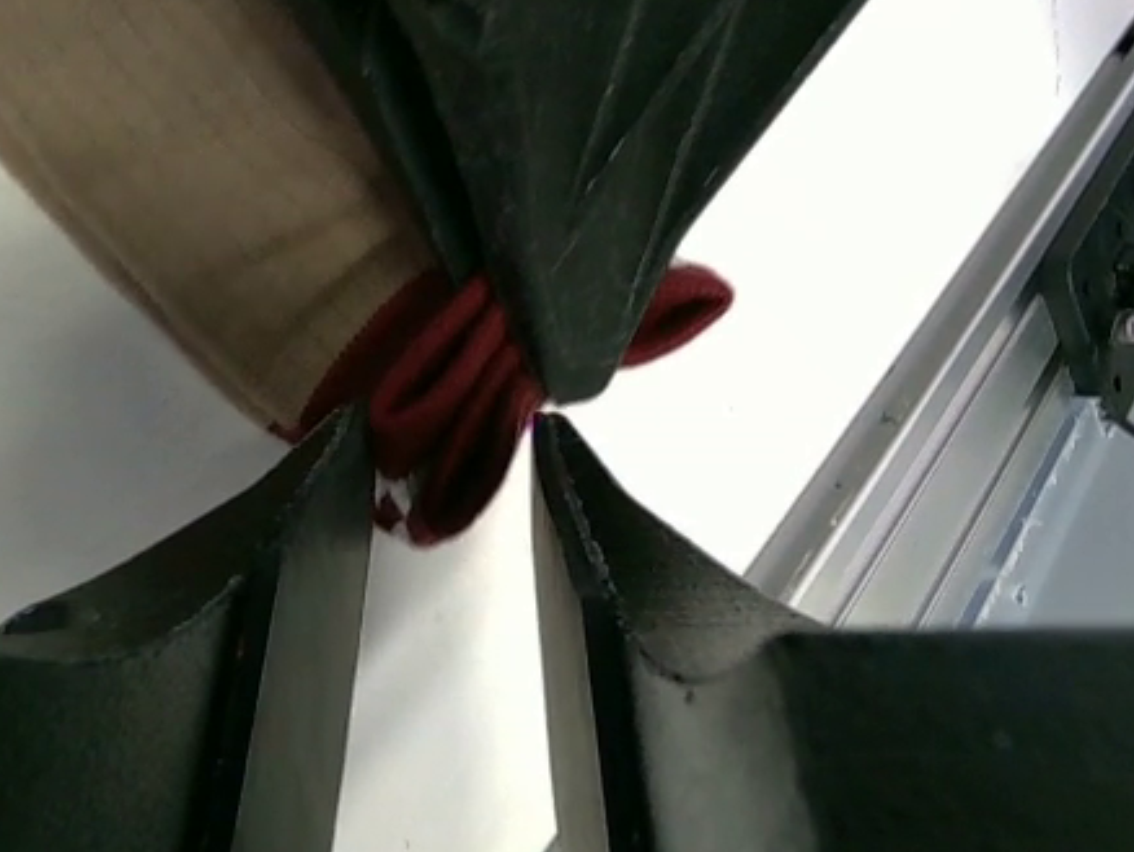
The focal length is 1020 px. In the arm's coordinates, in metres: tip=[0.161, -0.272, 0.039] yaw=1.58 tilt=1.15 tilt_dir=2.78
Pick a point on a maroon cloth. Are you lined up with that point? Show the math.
Maroon cloth: at (446, 381)
Spot straight below the gripper: (450, 429)
Error right in the picture ≈ -0.005 m
Error up in the picture ≈ 0.007 m
Picture right, in the arm's axes = (cos(yaw), sin(yaw)) = (cos(1.58), sin(1.58)) = (-0.009, 1.000)
Picture up, in the arm's axes = (-sin(yaw), cos(yaw)) = (-1.000, -0.009)
Move = error right × picture right + error up × picture up = -0.005 × (-0.009, 1.000) + 0.007 × (-1.000, -0.009) = (-0.007, -0.005) m
New position = tip + move = (0.161, -0.272) + (-0.007, -0.005) = (0.154, -0.277) m
Distance to move = √((-0.007)² + (-0.005)²) = 0.009 m
Lined up (within 0.02 m)? 0.009 < 0.02, so yes
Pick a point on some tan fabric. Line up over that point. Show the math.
Tan fabric: at (84, 11)
Spot straight below the gripper: (450, 429)
Error right in the picture ≈ -0.048 m
Error up in the picture ≈ 0.060 m
Picture right, in the arm's axes = (cos(yaw), sin(yaw)) = (cos(1.58), sin(1.58)) = (-0.009, 1.000)
Picture up, in the arm's axes = (-sin(yaw), cos(yaw)) = (-1.000, -0.009)
Move = error right × picture right + error up × picture up = -0.048 × (-0.009, 1.000) + 0.060 × (-1.000, -0.009) = (-0.060, -0.049) m
New position = tip + move = (0.161, -0.272) + (-0.060, -0.049) = (0.101, -0.321) m
Distance to move = √((-0.060)² + (-0.049)²) = 0.077 m
Lined up before moving (within 0.02 m)? 0.077 ≥ 0.02, so no
